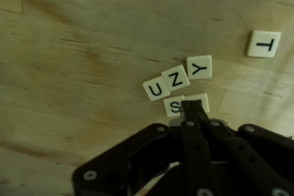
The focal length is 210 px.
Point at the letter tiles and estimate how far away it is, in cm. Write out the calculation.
Position in the image: (175, 78)
Opposite edges: (165, 82), (186, 74)
Apparent size = √((186 - 165)² + (82 - 74)²) = 22 px
True size ≈ 1.8 cm
Depth = focal length × true size / apparent size = 210 × 1.8 / 22 = 17.2 cm
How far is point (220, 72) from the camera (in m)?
0.17
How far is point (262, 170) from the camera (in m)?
0.08
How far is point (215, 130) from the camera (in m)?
0.12
